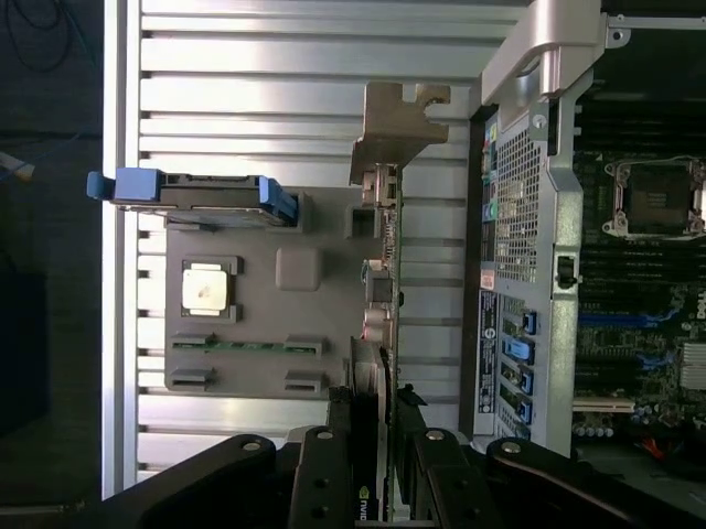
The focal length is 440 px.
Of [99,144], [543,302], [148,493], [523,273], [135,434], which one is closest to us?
[148,493]

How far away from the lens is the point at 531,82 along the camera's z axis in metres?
0.29

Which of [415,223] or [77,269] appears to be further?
[77,269]

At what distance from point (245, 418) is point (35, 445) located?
1244mm

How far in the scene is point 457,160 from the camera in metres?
0.43

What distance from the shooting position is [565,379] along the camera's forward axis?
0.872 feet

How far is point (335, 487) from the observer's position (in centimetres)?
8.3

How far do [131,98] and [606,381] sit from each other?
1.777 ft

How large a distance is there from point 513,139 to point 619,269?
7.03 inches

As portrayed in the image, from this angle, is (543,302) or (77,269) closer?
(543,302)

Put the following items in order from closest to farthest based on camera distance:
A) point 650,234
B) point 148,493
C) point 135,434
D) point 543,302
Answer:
point 148,493, point 543,302, point 650,234, point 135,434

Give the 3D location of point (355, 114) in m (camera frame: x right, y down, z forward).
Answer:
(0.004, -0.154, 0.428)

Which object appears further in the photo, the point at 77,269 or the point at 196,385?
the point at 77,269

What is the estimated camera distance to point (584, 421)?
0.41 m

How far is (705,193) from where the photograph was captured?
40.0 centimetres

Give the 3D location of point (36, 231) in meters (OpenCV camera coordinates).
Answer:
(-0.937, -0.112, 1.277)

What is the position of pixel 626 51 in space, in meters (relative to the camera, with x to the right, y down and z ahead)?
(0.189, -0.151, 0.296)

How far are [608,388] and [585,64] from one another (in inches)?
11.89

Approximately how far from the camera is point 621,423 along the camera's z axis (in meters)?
0.41

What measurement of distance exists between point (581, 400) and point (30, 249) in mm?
1474

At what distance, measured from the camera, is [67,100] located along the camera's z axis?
1.27 meters

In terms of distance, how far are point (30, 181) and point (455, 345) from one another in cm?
139.6

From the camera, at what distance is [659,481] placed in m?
0.35
